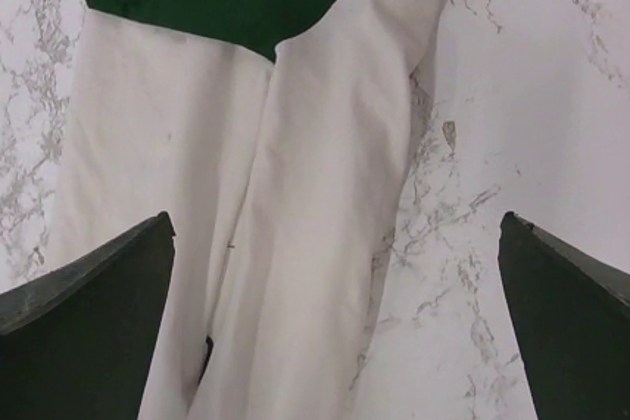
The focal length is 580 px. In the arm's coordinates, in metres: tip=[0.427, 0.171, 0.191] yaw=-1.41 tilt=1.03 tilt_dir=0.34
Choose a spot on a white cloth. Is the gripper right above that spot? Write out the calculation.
White cloth: pixel (274, 165)
Spot straight below the gripper: (428, 231)
Error right in the image ≈ -0.088 m
Error up in the image ≈ 0.039 m
Image right, in the arm's axes = (cos(yaw), sin(yaw)) = (cos(-1.41), sin(-1.41)) = (0.160, -0.987)
Image up, in the arm's axes = (-sin(yaw), cos(yaw)) = (0.987, 0.160)
Move = error right * image right + error up * image up = -0.088 * (0.160, -0.987) + 0.039 * (0.987, 0.160) = (0.024, 0.093) m
Target = tip + move = (0.427, 0.171) + (0.024, 0.093) = (0.451, 0.264) m
Length of the move = sqrt(0.024^2 + 0.093^2) = 0.096 m
Lined up (within 0.02 m)? 0.096 >= 0.02, so no
